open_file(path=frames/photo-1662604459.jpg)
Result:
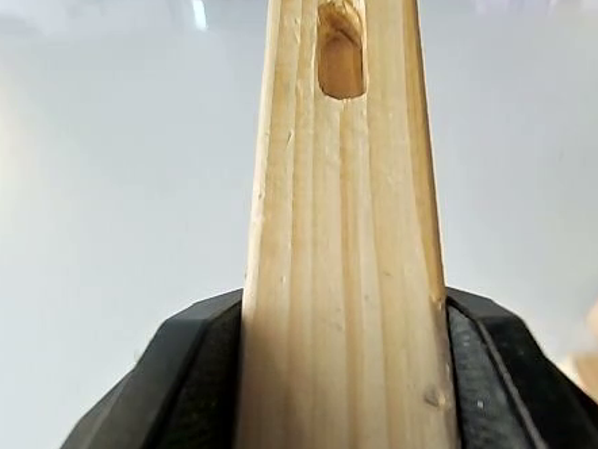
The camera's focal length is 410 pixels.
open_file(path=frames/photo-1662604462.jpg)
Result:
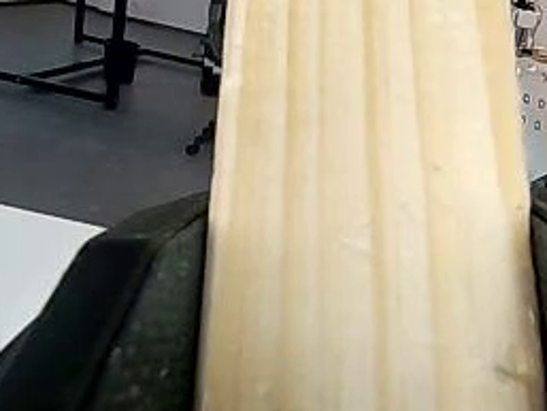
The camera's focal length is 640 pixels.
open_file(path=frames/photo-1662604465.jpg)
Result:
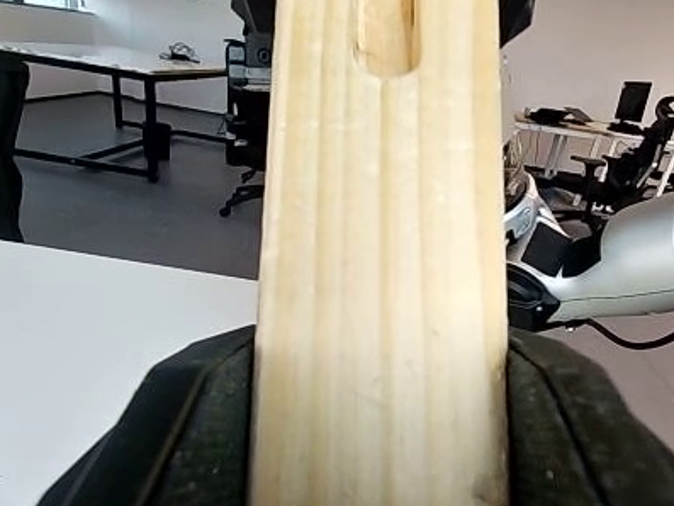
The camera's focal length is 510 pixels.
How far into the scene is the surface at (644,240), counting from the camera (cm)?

34.0 cm.

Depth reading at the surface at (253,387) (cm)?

7.9 cm.

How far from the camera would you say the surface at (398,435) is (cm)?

7.5 cm.

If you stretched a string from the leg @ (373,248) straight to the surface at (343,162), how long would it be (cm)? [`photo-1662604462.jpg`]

1.2 cm.

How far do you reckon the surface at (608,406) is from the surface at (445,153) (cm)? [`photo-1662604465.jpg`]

4.8 cm.

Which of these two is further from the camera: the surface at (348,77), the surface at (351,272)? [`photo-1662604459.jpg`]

The surface at (348,77).

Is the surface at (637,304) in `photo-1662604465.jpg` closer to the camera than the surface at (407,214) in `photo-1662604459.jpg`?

No.

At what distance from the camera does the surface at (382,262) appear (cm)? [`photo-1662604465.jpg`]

8.4 cm.

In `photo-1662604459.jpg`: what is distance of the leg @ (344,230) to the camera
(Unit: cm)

8.7 cm.

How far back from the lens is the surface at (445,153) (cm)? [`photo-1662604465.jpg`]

8.9 cm.

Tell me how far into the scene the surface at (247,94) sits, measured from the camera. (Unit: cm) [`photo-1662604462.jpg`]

8.7 cm.

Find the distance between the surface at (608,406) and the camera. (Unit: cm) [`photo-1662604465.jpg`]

6.2 cm.

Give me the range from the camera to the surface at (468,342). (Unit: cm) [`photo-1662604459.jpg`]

6.9 cm.

